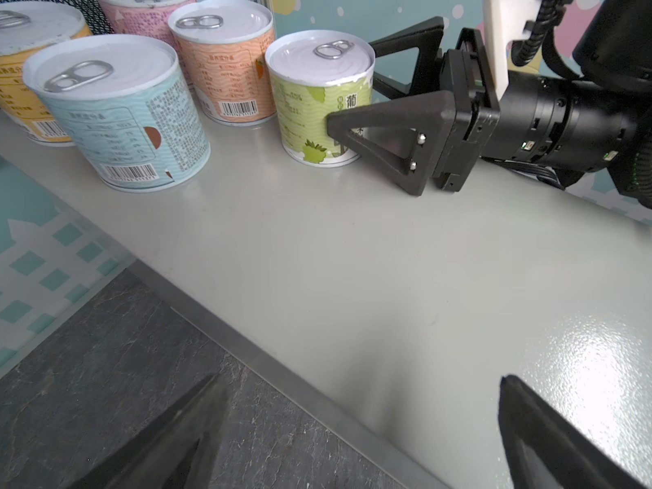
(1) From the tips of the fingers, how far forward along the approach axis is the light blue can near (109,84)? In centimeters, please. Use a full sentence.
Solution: For the fingertips to be even with the light blue can near (109,84), the arm must advance 11 centimeters.
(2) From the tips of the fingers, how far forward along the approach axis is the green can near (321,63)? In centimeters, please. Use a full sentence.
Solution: For the fingertips to be even with the green can near (321,63), the arm must advance 15 centimeters.
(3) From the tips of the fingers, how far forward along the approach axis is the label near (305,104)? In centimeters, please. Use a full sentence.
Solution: For the fingertips to be even with the label near (305,104), the arm must advance 13 centimeters.
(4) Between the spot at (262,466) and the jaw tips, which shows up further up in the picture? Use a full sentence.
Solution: The jaw tips are further up in the picture.
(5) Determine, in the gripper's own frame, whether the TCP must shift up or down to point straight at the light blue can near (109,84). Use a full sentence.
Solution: In the tool frame, the vertical direction toward the light blue can near (109,84) is up.
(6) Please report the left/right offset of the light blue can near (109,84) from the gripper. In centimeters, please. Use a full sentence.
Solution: The left/right displacement of the light blue can near (109,84) relative to the tool tip is 14 centimeters to the left.
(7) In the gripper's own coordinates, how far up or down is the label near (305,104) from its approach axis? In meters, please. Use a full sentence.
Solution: The up/down offset of the label near (305,104) from the tool axis, in the gripper's frame, is 0.08 meters up.
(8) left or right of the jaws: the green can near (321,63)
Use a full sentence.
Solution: In this image, the green can near (321,63) sits on the gripper's left.
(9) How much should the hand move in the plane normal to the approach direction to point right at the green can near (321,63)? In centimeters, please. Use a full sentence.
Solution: The sideways and vertical offset from the gripper's axis to the green can near (321,63) is 2 centimeters to the left and 10 centimeters up.
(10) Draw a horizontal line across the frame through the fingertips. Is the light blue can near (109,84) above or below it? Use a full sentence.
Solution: The light blue can near (109,84) appears above the fingertips in the frame.
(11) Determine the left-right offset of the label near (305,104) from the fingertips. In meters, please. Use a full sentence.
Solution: Relative to the jaws, the side-to-side position of the label near (305,104) is 0.03 meters to the left.
